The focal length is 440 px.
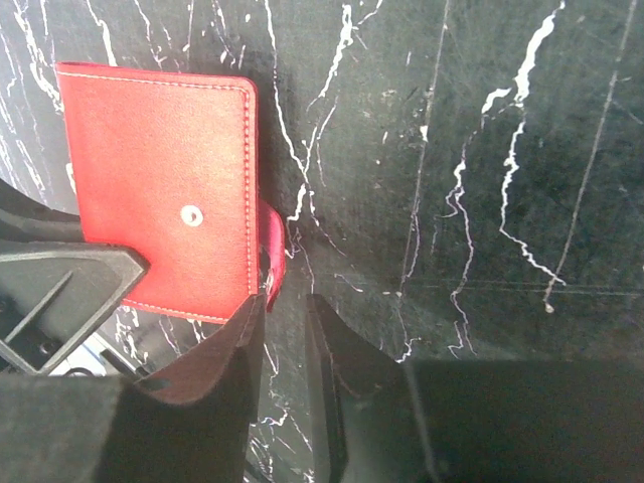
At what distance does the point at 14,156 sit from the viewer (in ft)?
1.21

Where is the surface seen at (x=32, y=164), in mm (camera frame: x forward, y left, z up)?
(347, 243, 65)

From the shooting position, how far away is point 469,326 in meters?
0.14

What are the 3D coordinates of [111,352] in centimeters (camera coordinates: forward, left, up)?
(47.7, 24.1, -12.7)

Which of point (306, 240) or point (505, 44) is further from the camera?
point (306, 240)

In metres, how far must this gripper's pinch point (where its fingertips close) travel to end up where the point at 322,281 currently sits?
0.03

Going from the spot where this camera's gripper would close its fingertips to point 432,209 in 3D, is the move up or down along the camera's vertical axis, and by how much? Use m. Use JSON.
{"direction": "up", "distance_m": 0.030}

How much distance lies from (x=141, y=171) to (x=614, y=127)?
0.14 meters

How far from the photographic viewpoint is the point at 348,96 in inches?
5.16

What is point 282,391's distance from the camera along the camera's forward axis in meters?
0.25

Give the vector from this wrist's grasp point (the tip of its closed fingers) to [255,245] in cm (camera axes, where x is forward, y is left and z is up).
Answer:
(1.7, 1.3, 1.9)

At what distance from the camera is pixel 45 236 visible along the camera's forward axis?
202 mm

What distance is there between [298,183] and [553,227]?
8.4cm

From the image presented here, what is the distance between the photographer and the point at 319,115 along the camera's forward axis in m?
0.14

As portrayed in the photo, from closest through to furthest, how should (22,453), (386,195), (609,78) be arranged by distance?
(22,453), (609,78), (386,195)

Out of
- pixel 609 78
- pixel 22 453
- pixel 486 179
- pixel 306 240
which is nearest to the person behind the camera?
pixel 22 453

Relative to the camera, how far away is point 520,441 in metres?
0.03

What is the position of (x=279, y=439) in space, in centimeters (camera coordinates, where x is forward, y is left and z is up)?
(28.2, 2.8, -13.0)

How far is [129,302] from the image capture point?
19.4cm

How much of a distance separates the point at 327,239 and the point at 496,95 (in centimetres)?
7.9

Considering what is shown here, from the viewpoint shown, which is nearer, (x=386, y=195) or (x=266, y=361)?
(x=386, y=195)

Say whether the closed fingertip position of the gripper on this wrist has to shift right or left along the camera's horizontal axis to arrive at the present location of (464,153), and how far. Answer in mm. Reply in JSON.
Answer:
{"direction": "right", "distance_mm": 50}

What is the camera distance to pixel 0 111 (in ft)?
1.10

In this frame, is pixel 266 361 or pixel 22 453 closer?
pixel 22 453

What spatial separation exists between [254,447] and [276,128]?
0.847 ft

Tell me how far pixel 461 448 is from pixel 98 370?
61.1cm

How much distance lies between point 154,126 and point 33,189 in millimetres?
306
